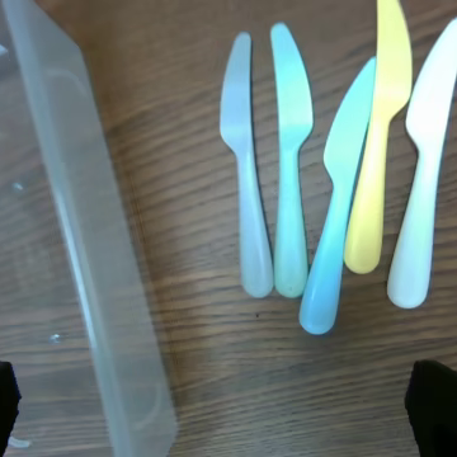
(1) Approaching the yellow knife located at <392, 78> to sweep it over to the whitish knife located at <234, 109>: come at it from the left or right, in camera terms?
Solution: right
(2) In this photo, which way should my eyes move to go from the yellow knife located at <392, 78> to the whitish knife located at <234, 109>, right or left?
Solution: left
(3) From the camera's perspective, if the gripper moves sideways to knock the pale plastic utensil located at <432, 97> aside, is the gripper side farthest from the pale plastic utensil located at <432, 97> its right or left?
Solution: left
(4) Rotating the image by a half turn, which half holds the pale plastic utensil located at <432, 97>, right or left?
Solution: left
